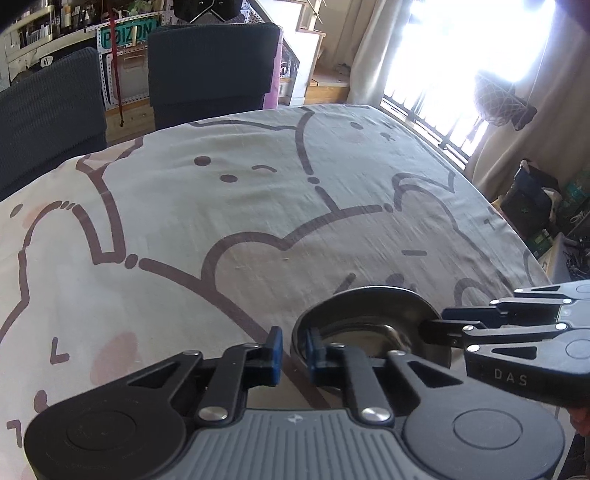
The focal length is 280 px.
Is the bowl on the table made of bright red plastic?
No, the bowl is shiny silver-grey and looks like metal.
Looking at this photo, what's the depth of the bear-print tablecloth at pixel <258, 207>? No need to be exact. Say it as you would aloud.
twenty-seven centimetres
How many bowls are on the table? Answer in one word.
One
Please identify which of the point at <503, 366> and the point at <519, 195> is nearest the camera.
the point at <503, 366>
Work out how far the point at <364, 260> is from the camera's viewpoint. No need to be exact. Say it as you would aloud.
twenty-six centimetres
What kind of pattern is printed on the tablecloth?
It has cartoon animal characters drawn in thick brownish outlines on a pale background.
The shiny steel bowl at pixel <372, 314> and the point at <225, 262>: which of them is farther from the lens?
the point at <225, 262>
